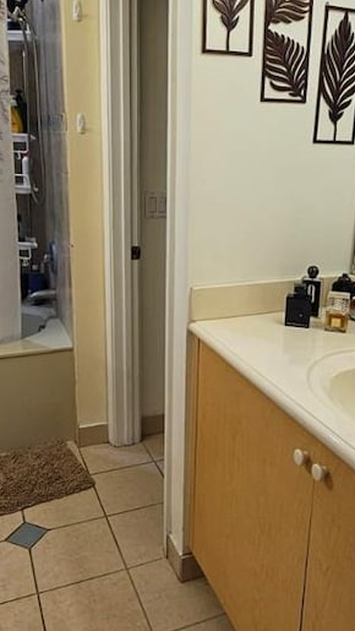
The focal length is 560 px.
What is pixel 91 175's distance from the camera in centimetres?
226

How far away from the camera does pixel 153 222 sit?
2483 millimetres

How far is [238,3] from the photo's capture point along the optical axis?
137cm

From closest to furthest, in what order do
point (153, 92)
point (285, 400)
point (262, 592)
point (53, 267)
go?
point (285, 400) < point (262, 592) < point (153, 92) < point (53, 267)

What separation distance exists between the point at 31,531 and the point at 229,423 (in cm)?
105

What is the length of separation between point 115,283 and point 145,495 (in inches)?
34.0

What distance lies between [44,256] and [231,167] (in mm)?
1760

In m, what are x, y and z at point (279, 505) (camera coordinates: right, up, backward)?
(0.23, -0.42, -1.25)

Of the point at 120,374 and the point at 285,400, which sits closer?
the point at 285,400

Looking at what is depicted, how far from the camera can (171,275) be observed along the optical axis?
5.49 ft

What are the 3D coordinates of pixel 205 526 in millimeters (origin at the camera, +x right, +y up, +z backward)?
(84, -617, -1684)

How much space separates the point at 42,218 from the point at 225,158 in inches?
65.1

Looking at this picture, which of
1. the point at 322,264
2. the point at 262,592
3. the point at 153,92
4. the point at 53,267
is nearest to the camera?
the point at 262,592

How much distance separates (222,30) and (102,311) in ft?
4.46

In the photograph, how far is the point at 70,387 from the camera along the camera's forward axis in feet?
8.29

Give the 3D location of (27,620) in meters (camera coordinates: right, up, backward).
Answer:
(-0.44, -0.89, -1.72)

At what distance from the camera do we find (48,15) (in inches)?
91.1

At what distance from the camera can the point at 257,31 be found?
4.65 feet

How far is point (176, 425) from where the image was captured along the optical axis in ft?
5.83

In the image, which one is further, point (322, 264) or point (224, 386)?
point (322, 264)

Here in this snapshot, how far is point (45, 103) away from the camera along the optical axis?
254 centimetres

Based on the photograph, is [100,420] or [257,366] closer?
[257,366]

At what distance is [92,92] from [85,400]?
1313 millimetres
